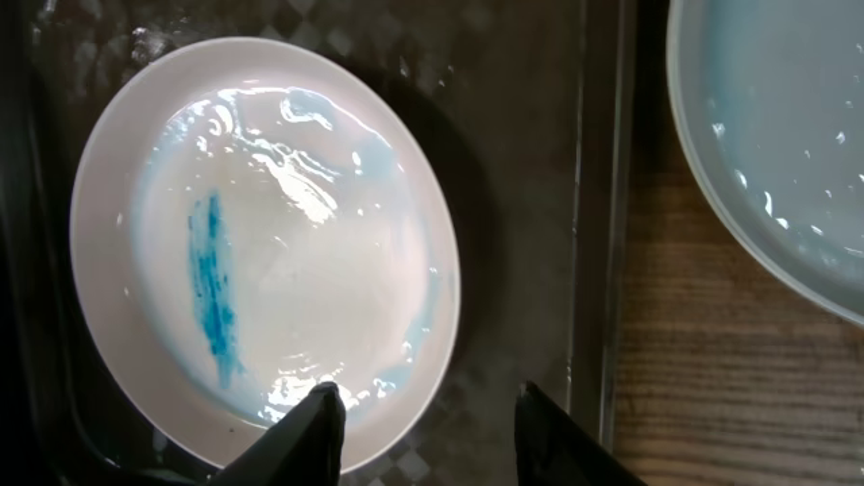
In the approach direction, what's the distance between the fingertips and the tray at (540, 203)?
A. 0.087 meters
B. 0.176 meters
A
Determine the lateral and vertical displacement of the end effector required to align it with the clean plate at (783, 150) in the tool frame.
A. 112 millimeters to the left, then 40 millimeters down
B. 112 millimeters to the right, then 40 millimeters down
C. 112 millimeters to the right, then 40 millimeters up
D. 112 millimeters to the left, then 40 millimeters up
C
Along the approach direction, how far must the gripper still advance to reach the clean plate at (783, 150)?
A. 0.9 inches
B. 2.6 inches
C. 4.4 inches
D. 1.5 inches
B
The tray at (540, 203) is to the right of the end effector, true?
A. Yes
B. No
A
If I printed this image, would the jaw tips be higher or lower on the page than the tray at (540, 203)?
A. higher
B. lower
B
